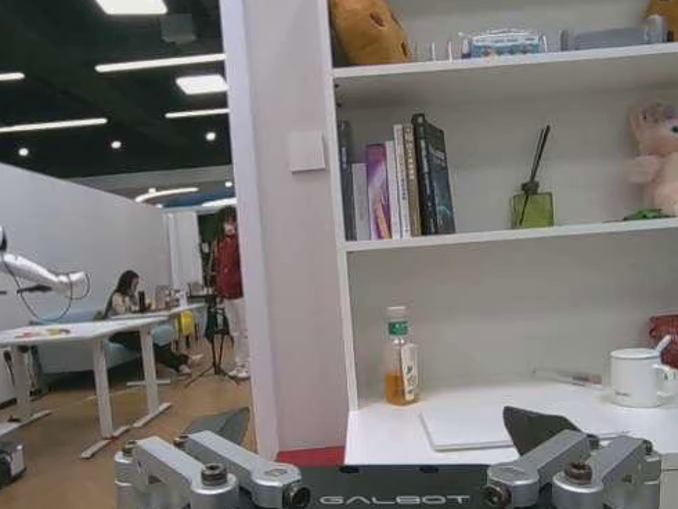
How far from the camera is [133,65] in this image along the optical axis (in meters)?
6.403

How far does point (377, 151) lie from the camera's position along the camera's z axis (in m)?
1.161

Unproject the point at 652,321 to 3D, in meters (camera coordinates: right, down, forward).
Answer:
(0.748, 0.160, 1.272)

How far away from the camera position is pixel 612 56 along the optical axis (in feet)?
3.550

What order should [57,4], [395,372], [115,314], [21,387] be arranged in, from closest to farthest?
[395,372] → [21,387] → [115,314] → [57,4]

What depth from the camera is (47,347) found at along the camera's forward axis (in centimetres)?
512.9

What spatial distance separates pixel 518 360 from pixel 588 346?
0.176 meters

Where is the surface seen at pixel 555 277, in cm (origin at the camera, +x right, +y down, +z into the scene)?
(52.7, 5.6, 131.3)

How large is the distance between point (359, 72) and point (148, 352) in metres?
3.351

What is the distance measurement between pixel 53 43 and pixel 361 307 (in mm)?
6107

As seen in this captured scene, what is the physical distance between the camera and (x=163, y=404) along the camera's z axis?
4344 mm

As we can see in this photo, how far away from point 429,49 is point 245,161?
0.517m

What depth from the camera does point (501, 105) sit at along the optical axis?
4.330 ft

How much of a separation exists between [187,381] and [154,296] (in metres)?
0.923

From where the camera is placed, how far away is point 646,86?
4.229 feet

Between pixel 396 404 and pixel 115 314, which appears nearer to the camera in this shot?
pixel 396 404

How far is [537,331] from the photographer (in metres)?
1.313

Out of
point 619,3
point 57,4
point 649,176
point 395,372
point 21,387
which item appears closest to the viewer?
point 395,372

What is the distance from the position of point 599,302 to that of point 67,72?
6.892 m

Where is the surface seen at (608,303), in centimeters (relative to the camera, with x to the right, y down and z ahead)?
(65.6, 12.0, 130.7)

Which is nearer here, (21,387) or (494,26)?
(494,26)

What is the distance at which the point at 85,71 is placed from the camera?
6.633 metres
